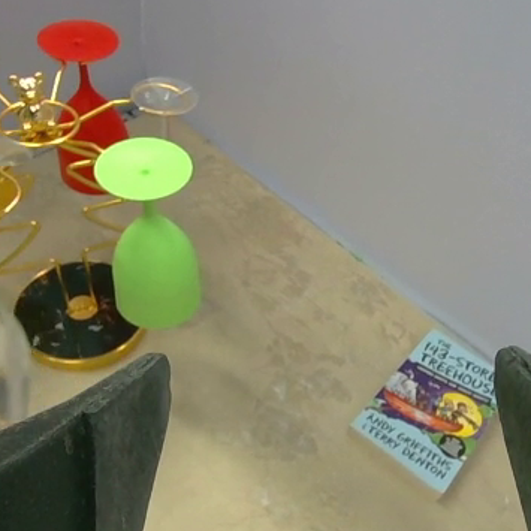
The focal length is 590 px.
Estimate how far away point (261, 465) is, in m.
0.657
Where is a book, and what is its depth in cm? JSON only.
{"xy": [433, 412], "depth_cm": 72.1}
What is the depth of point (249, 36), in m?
0.827
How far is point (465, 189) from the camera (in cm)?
72.1
